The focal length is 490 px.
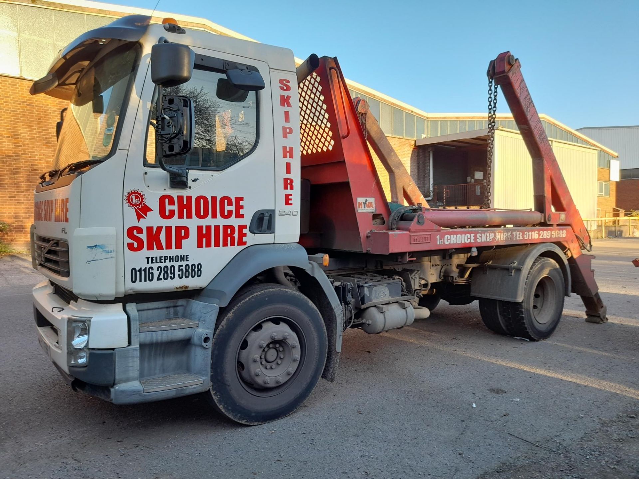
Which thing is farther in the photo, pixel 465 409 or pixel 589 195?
pixel 589 195

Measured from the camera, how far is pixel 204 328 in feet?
10.9

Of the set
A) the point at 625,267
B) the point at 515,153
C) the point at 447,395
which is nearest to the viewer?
the point at 447,395

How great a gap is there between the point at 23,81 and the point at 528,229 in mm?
14706

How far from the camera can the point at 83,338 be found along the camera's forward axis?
302cm

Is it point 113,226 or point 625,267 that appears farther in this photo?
point 625,267

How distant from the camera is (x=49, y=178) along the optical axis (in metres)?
3.78

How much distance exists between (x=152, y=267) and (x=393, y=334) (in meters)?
4.00

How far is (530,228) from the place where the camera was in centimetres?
631

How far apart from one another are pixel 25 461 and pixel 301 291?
88.4 inches

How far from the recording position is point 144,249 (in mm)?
3217

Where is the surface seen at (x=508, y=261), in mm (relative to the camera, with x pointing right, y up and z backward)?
(2312, -275, -6004)

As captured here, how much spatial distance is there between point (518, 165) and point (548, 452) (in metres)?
24.3

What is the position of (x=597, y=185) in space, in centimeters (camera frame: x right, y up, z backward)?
(2066, 401, -3634)

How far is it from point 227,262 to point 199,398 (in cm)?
138

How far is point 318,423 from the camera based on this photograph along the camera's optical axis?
3.71m

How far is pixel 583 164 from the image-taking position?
100ft

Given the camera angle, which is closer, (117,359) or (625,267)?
(117,359)

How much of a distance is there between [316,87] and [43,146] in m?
13.2

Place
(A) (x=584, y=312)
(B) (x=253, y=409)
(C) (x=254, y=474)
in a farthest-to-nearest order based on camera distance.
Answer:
(A) (x=584, y=312) → (B) (x=253, y=409) → (C) (x=254, y=474)

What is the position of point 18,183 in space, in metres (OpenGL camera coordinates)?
(-8.91, 1.65, -14.48)

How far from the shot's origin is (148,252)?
323 centimetres

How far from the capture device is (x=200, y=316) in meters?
3.35
